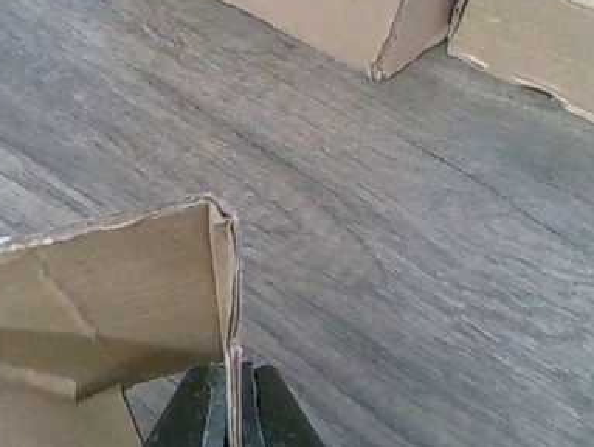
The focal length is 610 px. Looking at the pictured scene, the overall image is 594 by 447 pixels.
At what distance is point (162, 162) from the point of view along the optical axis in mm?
240

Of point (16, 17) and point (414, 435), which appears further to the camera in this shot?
point (16, 17)

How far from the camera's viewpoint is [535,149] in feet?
0.89

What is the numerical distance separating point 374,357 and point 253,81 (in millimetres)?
136

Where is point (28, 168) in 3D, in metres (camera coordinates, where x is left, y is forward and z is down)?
(0.107, 0.229, -0.022)

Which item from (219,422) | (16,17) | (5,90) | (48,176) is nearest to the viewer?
(219,422)

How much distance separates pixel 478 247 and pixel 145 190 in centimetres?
12.8

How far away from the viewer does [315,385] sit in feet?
0.65

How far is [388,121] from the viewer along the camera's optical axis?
0.882ft

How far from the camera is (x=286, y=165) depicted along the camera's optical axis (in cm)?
24.7

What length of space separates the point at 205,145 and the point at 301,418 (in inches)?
7.24

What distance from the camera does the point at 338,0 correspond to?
0.26 metres

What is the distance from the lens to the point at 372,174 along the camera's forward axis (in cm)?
25.0

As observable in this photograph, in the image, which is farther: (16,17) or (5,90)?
(16,17)

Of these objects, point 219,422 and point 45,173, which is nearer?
point 219,422

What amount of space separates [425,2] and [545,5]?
4.8 cm

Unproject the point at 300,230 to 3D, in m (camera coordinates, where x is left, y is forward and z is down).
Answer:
(-0.001, 0.230, 0.002)

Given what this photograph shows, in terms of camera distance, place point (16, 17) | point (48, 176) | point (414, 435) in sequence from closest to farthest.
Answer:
point (414, 435) → point (48, 176) → point (16, 17)

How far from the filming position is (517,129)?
10.84 inches

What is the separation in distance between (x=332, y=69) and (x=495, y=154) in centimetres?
8.1

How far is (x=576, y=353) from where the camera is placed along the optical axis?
0.710 feet

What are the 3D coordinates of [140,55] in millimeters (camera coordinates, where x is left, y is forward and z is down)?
(74, 274, -79)
